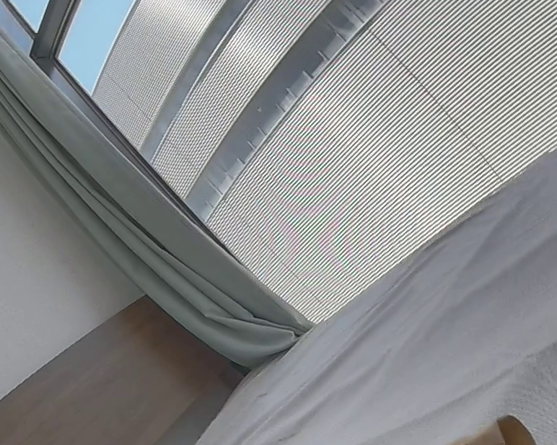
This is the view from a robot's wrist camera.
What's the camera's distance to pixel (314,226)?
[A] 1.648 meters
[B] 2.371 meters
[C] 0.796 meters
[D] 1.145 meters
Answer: D
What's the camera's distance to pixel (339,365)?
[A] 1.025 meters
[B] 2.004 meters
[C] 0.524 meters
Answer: C
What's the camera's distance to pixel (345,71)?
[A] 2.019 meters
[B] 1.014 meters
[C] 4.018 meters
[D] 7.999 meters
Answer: B
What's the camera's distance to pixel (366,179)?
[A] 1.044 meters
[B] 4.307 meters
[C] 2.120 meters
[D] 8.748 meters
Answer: A
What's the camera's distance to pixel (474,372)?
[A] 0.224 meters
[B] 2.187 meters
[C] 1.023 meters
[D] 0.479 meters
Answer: A
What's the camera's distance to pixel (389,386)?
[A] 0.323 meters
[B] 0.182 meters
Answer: A
